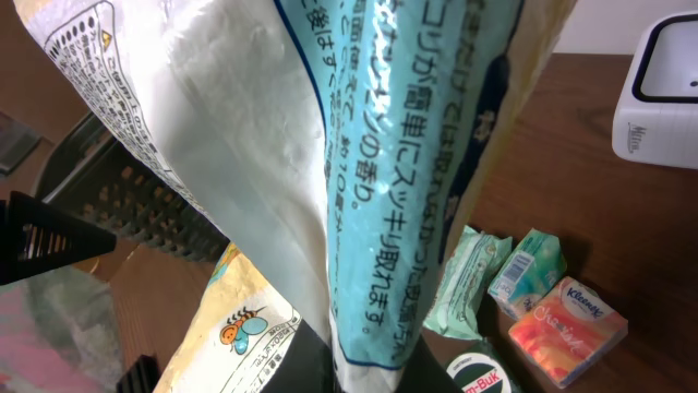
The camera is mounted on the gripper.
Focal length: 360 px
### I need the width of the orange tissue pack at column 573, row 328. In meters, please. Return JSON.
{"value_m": 0.073}

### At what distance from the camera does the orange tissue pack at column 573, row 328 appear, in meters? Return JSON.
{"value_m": 0.279}

